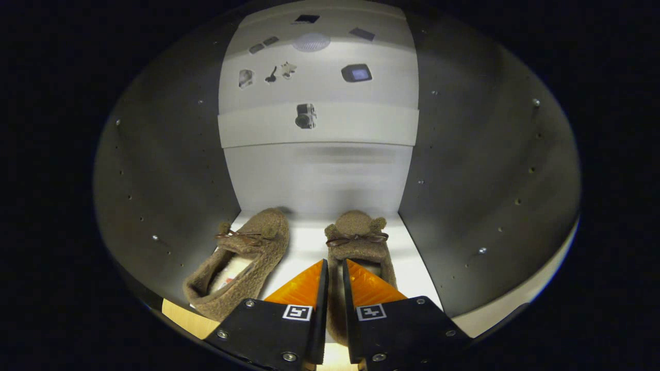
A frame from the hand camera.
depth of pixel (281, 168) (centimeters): 28
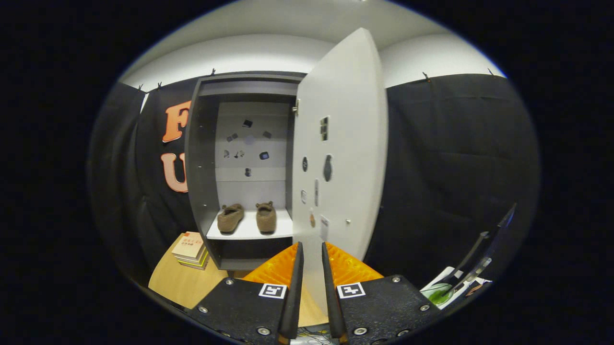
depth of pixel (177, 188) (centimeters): 65
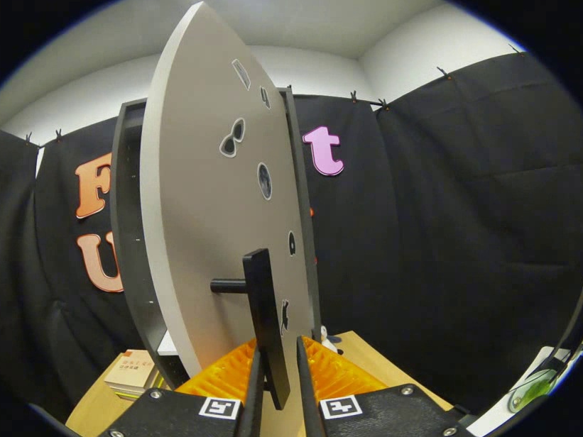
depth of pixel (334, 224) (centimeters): 88
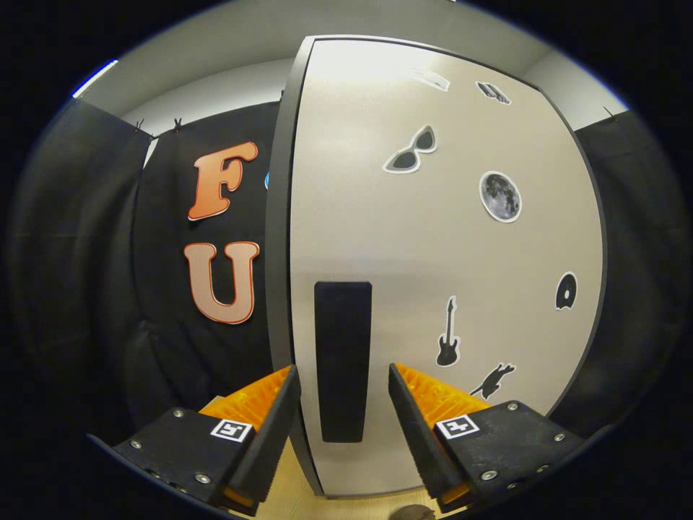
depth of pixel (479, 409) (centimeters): 7
